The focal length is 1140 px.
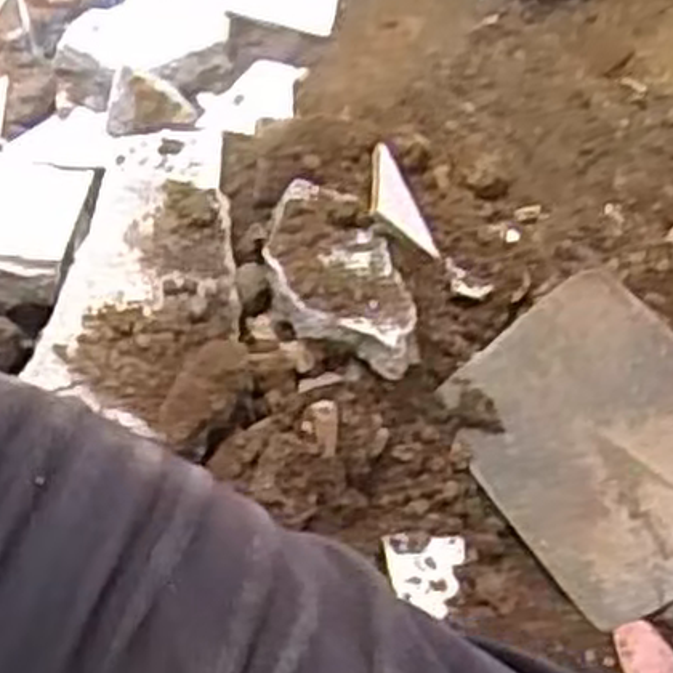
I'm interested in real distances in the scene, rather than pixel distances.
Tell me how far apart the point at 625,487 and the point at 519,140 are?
323mm

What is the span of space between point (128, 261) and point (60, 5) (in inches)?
13.26

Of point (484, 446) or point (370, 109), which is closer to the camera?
point (484, 446)

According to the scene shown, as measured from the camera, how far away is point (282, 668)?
7.11 inches

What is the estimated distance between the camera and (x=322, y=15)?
997 millimetres

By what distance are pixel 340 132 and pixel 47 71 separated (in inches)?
11.27

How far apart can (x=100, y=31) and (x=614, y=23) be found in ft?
1.47

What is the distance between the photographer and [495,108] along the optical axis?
3.237ft

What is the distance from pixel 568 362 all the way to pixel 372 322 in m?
0.16

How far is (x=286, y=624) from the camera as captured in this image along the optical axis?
0.19 metres

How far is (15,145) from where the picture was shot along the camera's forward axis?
943 mm

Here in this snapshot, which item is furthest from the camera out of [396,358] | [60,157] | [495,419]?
[60,157]

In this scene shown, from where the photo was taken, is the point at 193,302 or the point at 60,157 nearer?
the point at 193,302

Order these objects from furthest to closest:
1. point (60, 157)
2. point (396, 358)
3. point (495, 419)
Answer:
point (60, 157), point (495, 419), point (396, 358)

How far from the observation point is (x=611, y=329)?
0.82 m

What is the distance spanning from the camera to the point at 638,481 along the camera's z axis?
79.3cm

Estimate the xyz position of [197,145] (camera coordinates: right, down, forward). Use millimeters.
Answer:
(-107, -146, 892)

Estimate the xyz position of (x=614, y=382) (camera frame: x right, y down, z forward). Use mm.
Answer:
(186, 32, 802)

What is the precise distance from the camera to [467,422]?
0.80 m

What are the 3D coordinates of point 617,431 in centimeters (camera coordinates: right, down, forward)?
(18.7, 6.5, 79.4)

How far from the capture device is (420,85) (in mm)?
969

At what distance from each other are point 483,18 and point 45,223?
0.41 m

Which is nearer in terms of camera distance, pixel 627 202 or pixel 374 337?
pixel 374 337
